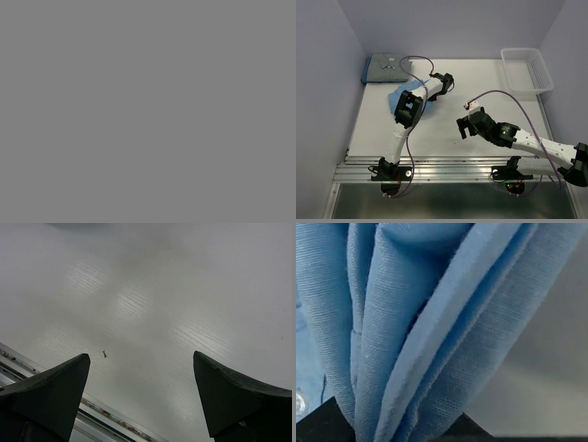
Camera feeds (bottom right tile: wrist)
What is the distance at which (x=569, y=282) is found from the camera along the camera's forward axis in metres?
0.134

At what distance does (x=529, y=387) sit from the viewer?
0.157 m

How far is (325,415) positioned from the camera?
3.52 inches

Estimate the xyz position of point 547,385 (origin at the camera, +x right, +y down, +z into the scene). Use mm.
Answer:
(39, 20, 153)

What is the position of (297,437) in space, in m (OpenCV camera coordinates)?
(-0.027, 0.020, 0.074)

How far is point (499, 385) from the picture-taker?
0.165 m

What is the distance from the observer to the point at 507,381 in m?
0.163

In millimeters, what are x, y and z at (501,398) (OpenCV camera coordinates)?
(24, 27, 168)

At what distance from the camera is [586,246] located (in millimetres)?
127

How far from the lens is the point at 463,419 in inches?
3.48

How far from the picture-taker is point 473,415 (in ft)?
0.588

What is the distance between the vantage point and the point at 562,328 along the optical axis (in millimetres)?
141
